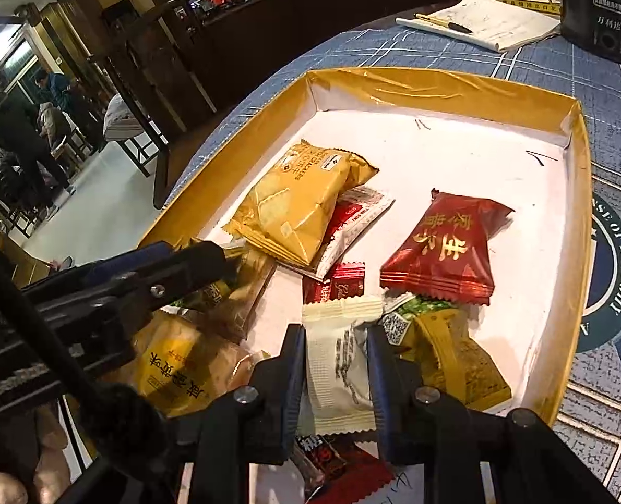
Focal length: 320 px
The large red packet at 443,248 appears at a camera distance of 4.9in.
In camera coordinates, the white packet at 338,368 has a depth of 4.4in.
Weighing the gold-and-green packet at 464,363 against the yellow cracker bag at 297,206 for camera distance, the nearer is the gold-and-green packet.
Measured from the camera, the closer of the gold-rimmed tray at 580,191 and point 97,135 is the gold-rimmed tray at 580,191.
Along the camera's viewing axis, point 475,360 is 4.3in out.
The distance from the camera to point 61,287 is 5.0in.
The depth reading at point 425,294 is 5.0in.
